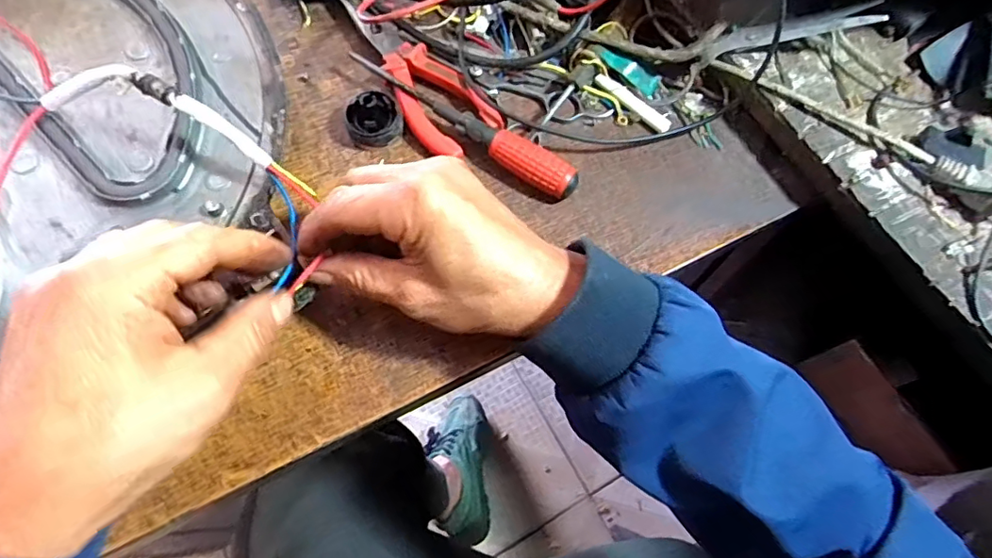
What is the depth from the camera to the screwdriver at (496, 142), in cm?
36.0
